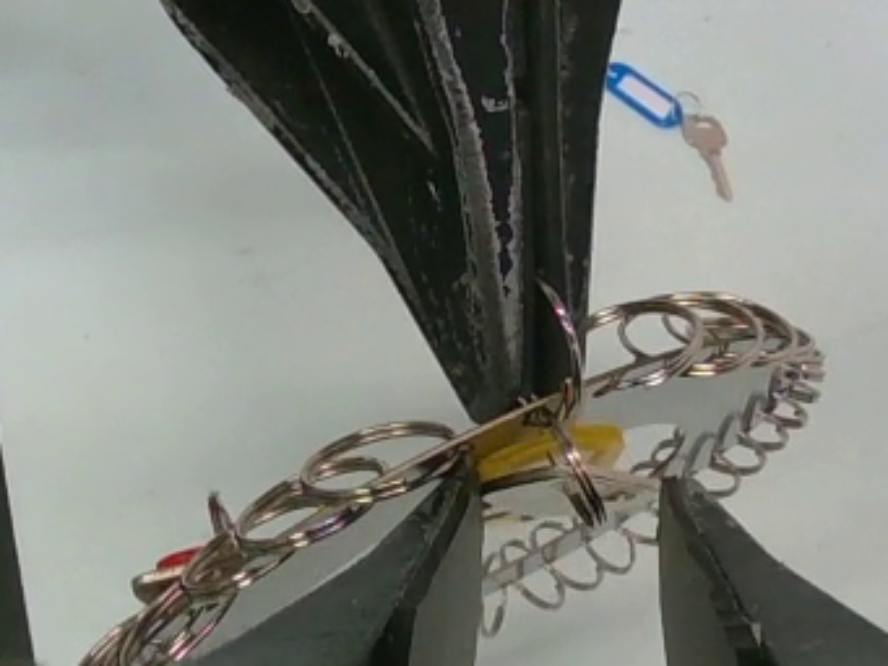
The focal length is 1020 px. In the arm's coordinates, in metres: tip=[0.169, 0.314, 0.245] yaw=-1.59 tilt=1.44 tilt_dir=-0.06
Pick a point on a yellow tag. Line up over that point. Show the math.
Yellow tag: at (548, 448)
Spot straight below the gripper: (562, 507)
Gap right in the picture ≈ -0.004 m
Gap up in the picture ≈ 0.006 m
Picture right, in the arm's axes = (cos(yaw), sin(yaw)) = (cos(-1.59), sin(-1.59)) = (-0.019, -1.000)
Picture up, in the arm's axes = (-sin(yaw), cos(yaw)) = (1.000, -0.019)
Move = gap right * picture right + gap up * picture up = -0.004 * (-0.019, -1.000) + 0.006 * (1.000, -0.019) = (0.006, 0.004) m
New position = tip + move = (0.169, 0.314) + (0.006, 0.004) = (0.175, 0.318) m
Length of the move = sqrt(0.006^2 + 0.004^2) = 0.007 m
Lined up already (within 0.02 m)? 0.007 < 0.02, so yes
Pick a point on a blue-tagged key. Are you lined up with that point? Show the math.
Blue-tagged key: at (649, 94)
Spot straight below the gripper: (562, 507)
Gap right in the picture ≈ 0.117 m
Gap up in the picture ≈ 0.345 m
Picture right, in the arm's axes = (cos(yaw), sin(yaw)) = (cos(-1.59), sin(-1.59)) = (-0.019, -1.000)
Picture up, in the arm's axes = (-sin(yaw), cos(yaw)) = (1.000, -0.019)
Move = gap right * picture right + gap up * picture up = 0.117 * (-0.019, -1.000) + 0.345 * (1.000, -0.019) = (0.343, -0.124) m
New position = tip + move = (0.169, 0.314) + (0.343, -0.124) = (0.512, 0.190) m
Length of the move = sqrt(0.343^2 + (-0.124)^2) = 0.365 m
Lined up (within 0.02 m)? 0.365 >= 0.02, so no
